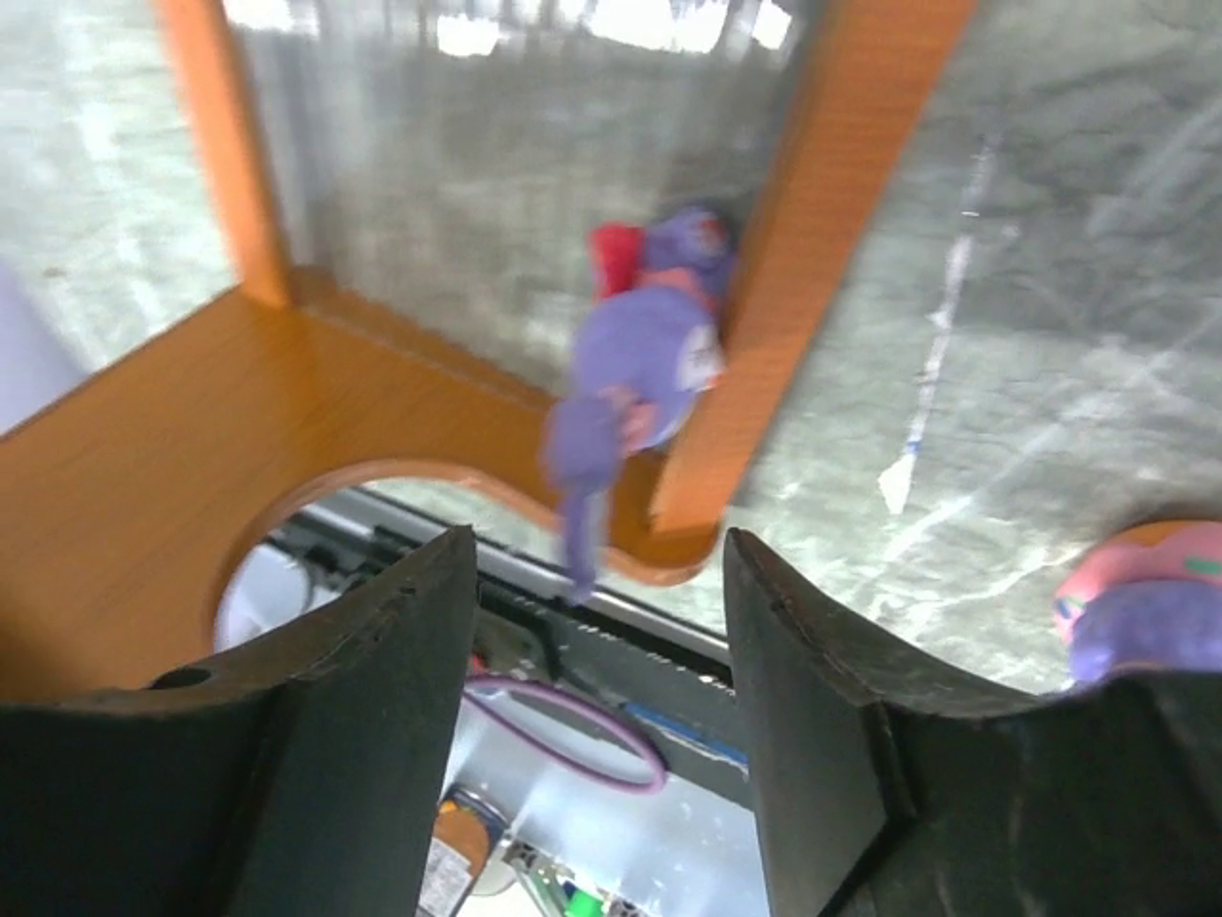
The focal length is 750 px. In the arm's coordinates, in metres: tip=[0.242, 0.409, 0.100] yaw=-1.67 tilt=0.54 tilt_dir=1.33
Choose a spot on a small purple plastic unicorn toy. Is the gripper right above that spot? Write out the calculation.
Small purple plastic unicorn toy: pixel (646, 352)
Spot straight below the gripper: (598, 547)
Gap right in the picture ≈ -0.007 m (as if seen from straight overhead; perspective puts the point's pixel right of the landing spot)
Gap up in the picture ≈ 0.026 m
Picture right, in the arm's axes = (cos(yaw), sin(yaw)) = (cos(-1.67), sin(-1.67)) = (-0.099, -0.995)
Picture up, in the arm's axes = (-sin(yaw), cos(yaw)) = (0.995, -0.099)
Move = gap right * picture right + gap up * picture up = -0.007 * (-0.099, -0.995) + 0.026 * (0.995, -0.099) = (0.027, 0.004) m
New position = tip + move = (0.242, 0.409) + (0.027, 0.004) = (0.269, 0.413) m
Distance to move = sqrt(0.027^2 + 0.004^2) = 0.027 m
Lined up (within 0.02 m)? 0.027 >= 0.02, so no
